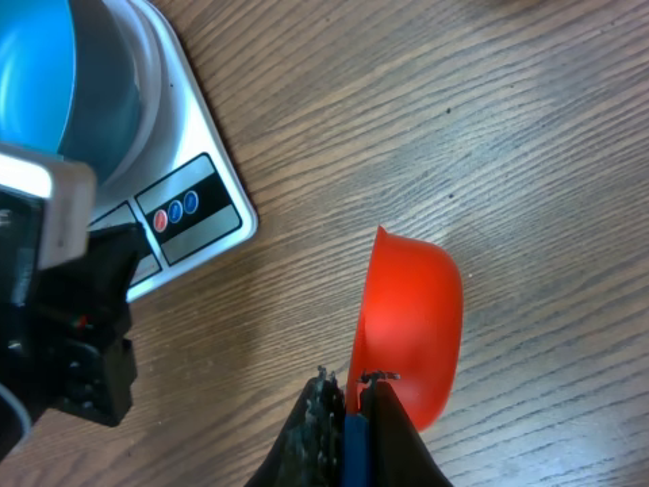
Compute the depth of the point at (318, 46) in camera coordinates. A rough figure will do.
Roughly 0.29 metres from the viewpoint.
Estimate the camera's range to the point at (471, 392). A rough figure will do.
It's about 0.26 metres away.
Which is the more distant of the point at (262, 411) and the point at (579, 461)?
It would be the point at (262, 411).
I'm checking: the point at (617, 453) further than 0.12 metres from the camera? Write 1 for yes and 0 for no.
1
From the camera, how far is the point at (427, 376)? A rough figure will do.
Roughly 0.12 metres.
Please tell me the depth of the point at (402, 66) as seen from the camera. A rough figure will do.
Somewhere near 0.27 metres.
